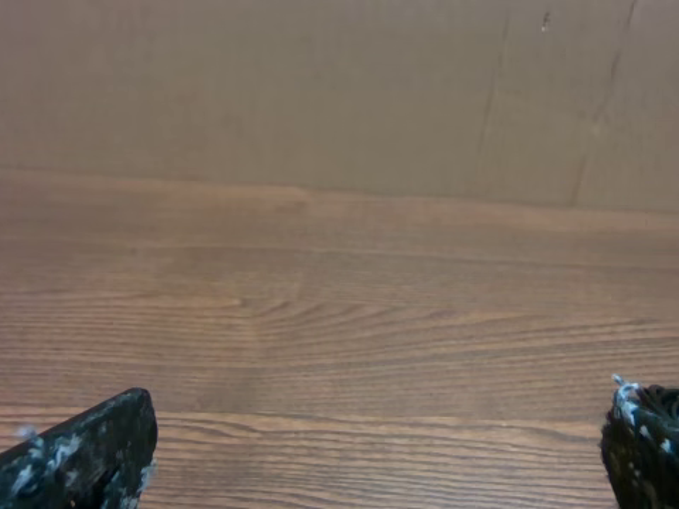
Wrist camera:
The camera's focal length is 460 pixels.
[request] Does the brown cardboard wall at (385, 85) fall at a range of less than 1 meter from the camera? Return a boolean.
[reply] True
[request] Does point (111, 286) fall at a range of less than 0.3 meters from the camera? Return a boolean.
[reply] False
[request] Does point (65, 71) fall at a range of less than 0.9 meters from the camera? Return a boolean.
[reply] True
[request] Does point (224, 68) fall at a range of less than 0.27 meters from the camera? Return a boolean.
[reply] False
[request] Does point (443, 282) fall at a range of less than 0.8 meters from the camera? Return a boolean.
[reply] True
